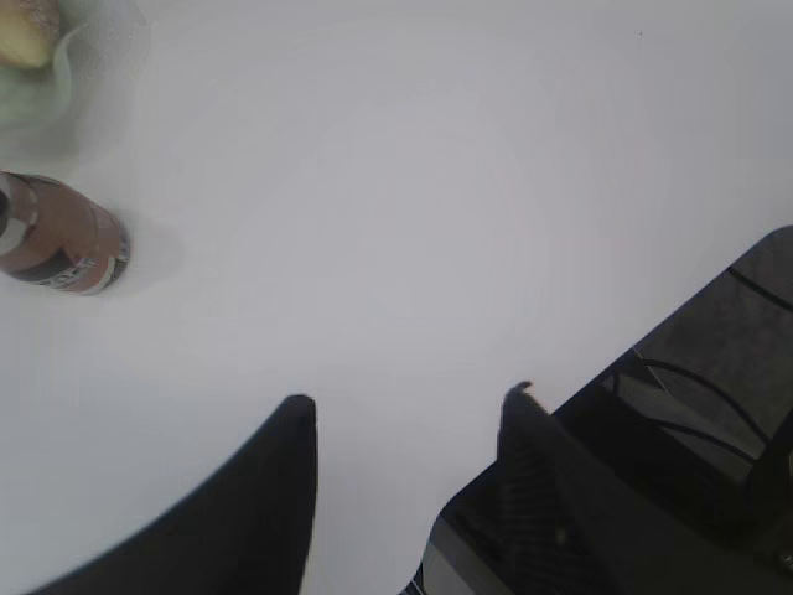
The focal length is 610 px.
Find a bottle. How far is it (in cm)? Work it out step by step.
Position in the image: (62, 242)
Edge pixels: (47, 285), (71, 189)
Size in pixels = √((71 − 47)² + (285 − 189)²) = 99 px
Physical size ≈ 5.6 cm
Distance = focal length × physical size ÷ size in pixels = 610 × 5.6 ÷ 99 = 34.5 cm
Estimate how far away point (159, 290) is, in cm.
40.9
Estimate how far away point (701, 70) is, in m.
0.462
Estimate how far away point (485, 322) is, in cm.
42.5
